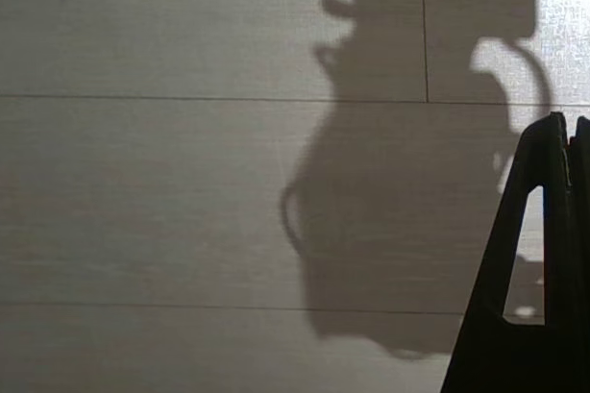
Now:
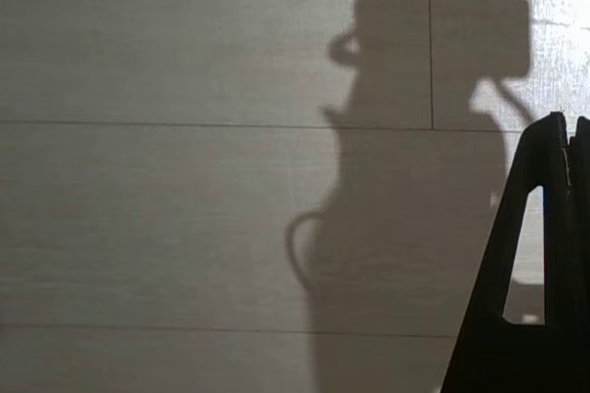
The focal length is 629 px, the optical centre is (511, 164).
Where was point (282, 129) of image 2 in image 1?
[269, 102]
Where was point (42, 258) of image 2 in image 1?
[26, 236]
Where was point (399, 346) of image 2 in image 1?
[397, 323]
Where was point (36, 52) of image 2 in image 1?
[2, 21]
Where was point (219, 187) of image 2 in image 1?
[205, 163]
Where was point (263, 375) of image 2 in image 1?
[260, 351]
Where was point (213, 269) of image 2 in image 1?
[203, 247]
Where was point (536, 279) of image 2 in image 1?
[537, 256]
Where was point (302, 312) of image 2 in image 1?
[296, 290]
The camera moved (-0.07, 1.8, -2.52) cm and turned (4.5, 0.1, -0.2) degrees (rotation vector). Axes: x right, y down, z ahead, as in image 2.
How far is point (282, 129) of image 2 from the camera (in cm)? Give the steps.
Same point in image 1: (269, 102)
Lens distortion: small
Without the rotation = (269, 102) rotated by (-4.5, -0.1, 0.2) degrees = (269, 151)
Parallax in y = 151 − 129 = 22 px
Pixels from centre = 151 − 164 = -13 px
Depth = (focal length × move down − pixels from centre × move ahead) / parallax = (629 × 1.8 − (-13) × (-2.52)) / 22 = (1132.2 − 32.76) / 22 = 1099.44 / 22 = 50.0 cm
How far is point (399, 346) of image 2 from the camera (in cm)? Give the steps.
Same point in image 1: (397, 323)
Lens distortion: small
Without the rotation = (397, 323) rotated by (-4.5, -0.1, 0.2) degrees = (393, 376)
Parallax in y = 376 − 346 = 30 px
Pixels from centre = 376 − 164 = 212 px
Depth = (focal length × move down − pixels from centre × move ahead) / parallax = (629 × 1.8 − 212 × (-2.52)) / 30 = (1132.2 − (-534.24)) / 30 = 1666.44 / 30 = 55.5 cm
